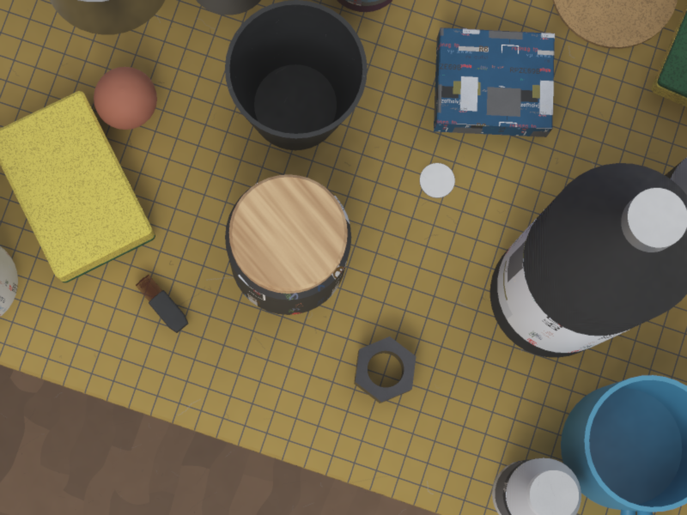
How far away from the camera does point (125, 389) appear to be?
106.8cm

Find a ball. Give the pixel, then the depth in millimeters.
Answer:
(124, 98), 1054 millimeters

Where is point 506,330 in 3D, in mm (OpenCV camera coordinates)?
(110, 49, 1068)

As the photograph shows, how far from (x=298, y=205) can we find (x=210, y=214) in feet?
0.42

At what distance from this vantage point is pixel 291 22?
1.03 m

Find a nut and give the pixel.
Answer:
(394,351)

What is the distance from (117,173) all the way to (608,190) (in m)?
0.37

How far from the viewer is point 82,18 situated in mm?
1070

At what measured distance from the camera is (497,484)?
104.5 cm

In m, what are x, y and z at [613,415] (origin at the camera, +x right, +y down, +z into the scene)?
(0.184, 0.107, 1.072)

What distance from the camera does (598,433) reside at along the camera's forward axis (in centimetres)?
107.0

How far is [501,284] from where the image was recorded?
1.02 metres

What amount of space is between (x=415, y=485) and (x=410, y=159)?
0.738 ft

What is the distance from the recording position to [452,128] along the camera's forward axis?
1087 millimetres

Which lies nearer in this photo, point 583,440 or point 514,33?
point 583,440

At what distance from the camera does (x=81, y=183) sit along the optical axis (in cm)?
105.6

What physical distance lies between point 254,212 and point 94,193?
0.14 meters

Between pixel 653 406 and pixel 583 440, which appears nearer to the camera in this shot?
pixel 583 440

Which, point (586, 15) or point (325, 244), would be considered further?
point (586, 15)
